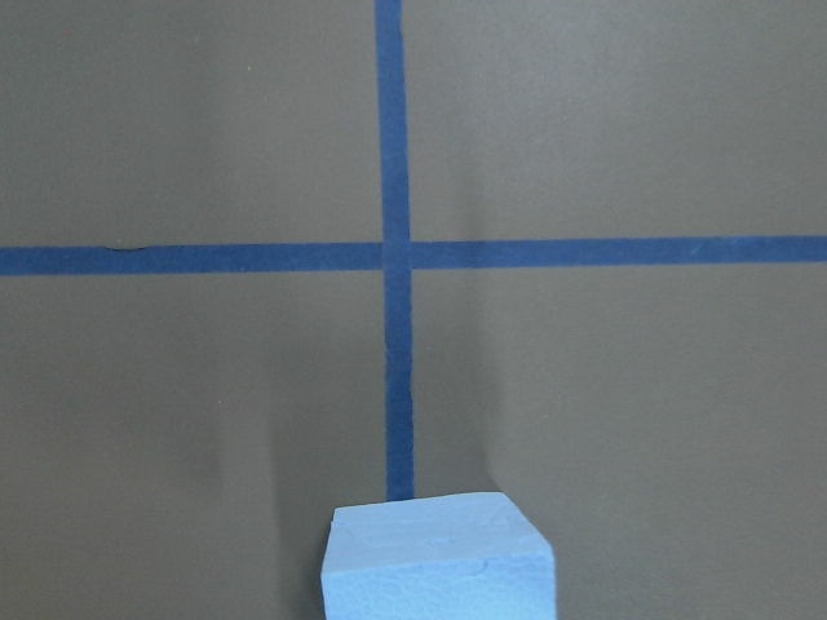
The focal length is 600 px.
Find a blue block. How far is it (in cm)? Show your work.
Position in the image: (463, 556)
Edge pixels: (326, 556), (552, 556)
Size in pixels = 552 − 326 = 226 px
Actual size ≈ 6.0 cm
Depth = focal length × actual size / size in pixels = 600 × 6.0 / 226 = 15.9 cm
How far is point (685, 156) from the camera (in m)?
0.221
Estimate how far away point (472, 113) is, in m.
0.218
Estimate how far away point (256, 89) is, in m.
0.215
